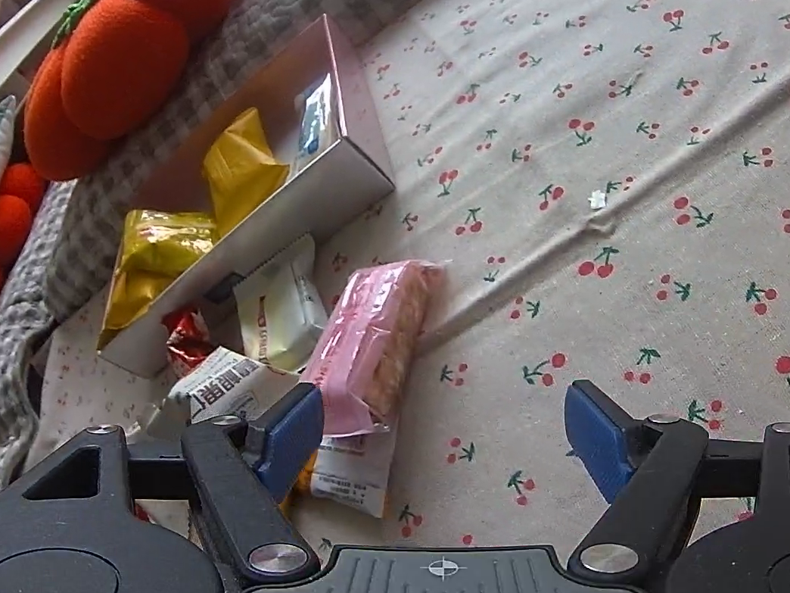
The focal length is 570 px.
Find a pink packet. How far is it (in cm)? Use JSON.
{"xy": [362, 357], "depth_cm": 21.4}
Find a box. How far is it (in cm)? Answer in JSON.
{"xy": [349, 176], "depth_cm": 30.5}
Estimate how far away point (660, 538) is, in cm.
6.0
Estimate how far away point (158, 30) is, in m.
0.43
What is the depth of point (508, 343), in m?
0.22
